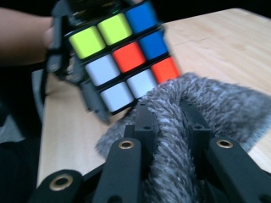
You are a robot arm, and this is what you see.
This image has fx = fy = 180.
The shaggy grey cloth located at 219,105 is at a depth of 3.7 in.
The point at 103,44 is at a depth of 4.5 in.
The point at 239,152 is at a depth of 2.4 in.
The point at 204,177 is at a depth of 2.8 in.
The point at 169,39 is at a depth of 18.4 in.
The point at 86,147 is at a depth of 9.8 in.
